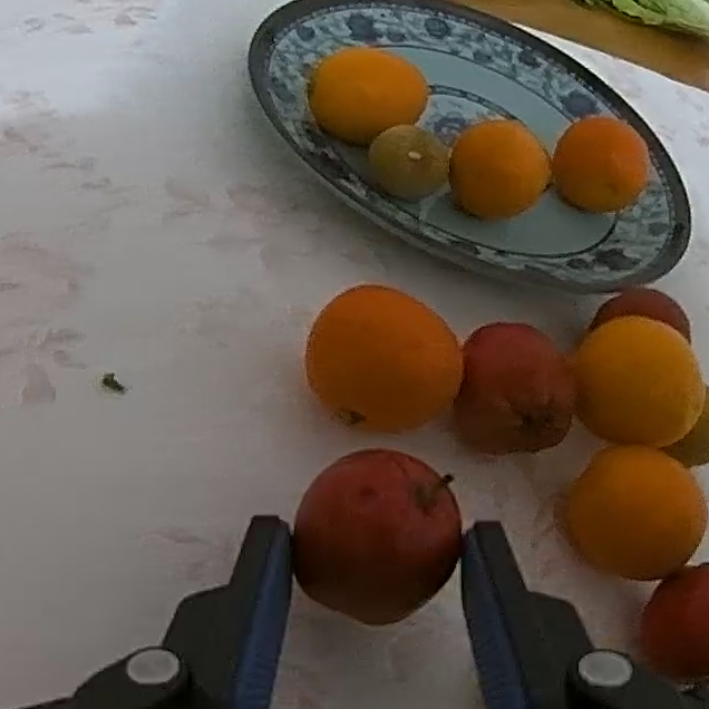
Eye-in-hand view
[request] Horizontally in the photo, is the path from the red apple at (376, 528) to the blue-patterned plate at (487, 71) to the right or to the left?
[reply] right
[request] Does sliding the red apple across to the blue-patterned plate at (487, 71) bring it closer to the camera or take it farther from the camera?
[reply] farther
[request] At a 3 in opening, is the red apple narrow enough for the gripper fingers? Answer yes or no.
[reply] yes
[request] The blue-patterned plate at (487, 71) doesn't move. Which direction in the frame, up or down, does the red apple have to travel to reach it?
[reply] up
